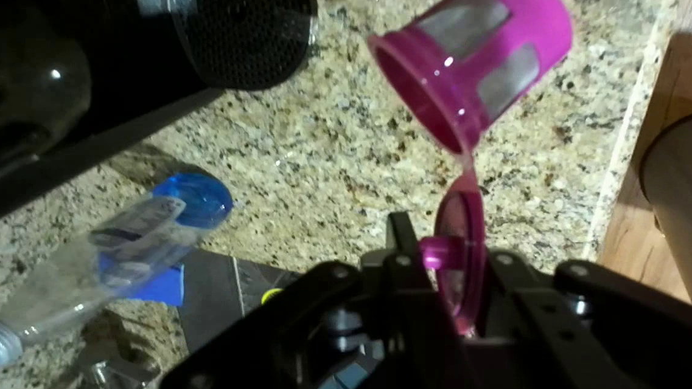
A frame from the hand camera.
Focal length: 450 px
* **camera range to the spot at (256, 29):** 34 cm
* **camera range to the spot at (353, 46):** 35 cm
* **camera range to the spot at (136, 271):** 36 cm
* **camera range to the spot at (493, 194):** 36 cm
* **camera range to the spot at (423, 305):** 10 cm
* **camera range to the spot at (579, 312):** 11 cm
